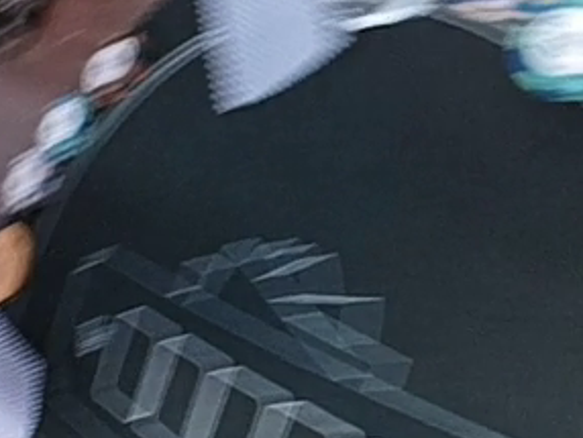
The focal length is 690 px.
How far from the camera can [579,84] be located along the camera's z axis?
0.694ft

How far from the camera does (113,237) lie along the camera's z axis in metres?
0.355

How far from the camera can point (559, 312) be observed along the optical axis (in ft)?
0.684

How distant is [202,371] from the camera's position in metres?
0.295

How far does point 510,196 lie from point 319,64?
0.110m

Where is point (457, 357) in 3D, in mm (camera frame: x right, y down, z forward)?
(55, 48, 227)

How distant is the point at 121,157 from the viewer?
0.367 meters

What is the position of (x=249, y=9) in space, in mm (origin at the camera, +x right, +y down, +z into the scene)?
(-22, -103, 330)

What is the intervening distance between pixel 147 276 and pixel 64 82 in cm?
17.4

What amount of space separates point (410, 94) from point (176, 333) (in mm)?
148

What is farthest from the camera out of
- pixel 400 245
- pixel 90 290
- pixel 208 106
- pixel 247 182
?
pixel 90 290

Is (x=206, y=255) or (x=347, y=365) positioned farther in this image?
(x=206, y=255)

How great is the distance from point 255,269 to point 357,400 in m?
0.074

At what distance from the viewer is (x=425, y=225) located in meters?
0.247

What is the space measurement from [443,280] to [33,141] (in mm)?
310

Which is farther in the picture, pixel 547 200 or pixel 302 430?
pixel 302 430

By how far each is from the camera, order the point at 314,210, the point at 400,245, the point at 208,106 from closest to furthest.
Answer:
the point at 400,245 < the point at 314,210 < the point at 208,106

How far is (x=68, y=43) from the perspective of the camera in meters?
0.445

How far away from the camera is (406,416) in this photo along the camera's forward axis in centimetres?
23.3

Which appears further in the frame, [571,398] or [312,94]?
[312,94]

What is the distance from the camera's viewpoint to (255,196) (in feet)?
0.982

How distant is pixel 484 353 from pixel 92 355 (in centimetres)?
20.8

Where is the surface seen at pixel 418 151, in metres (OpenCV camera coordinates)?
(0.048, -0.025, 0.255)
